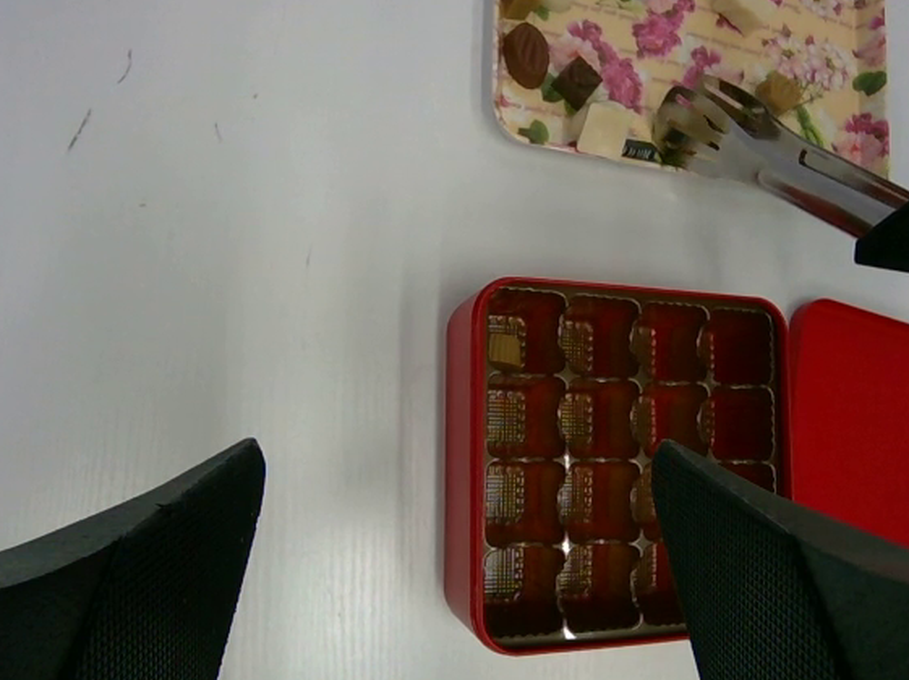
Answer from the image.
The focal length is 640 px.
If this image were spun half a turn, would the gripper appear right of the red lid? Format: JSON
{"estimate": "yes"}

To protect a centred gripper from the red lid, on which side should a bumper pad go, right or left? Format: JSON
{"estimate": "right"}

